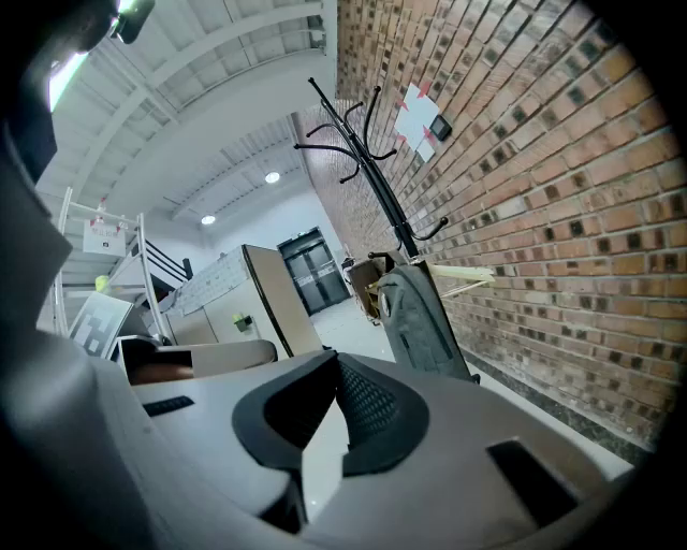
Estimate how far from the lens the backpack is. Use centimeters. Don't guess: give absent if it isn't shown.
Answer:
32.8
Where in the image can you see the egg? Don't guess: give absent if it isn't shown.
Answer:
absent
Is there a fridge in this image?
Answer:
No
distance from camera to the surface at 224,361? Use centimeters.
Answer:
10.3
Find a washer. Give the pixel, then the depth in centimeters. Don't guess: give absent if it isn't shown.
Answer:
absent
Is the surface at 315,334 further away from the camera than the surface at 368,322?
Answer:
No
